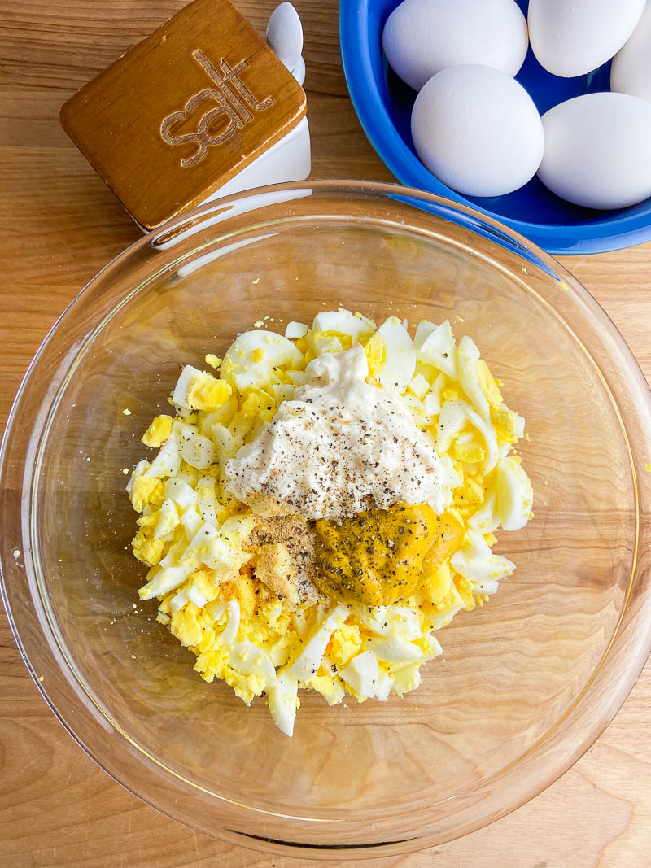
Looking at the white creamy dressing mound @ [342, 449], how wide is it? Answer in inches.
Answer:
2.9 inches
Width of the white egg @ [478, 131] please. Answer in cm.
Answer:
4.5 centimeters
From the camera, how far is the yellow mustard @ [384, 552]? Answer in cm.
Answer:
34.2 centimeters
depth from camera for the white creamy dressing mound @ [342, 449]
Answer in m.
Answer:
0.344 meters
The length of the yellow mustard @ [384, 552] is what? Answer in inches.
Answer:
2.1 inches
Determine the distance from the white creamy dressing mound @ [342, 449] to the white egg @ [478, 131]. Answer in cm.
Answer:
12.6 centimeters
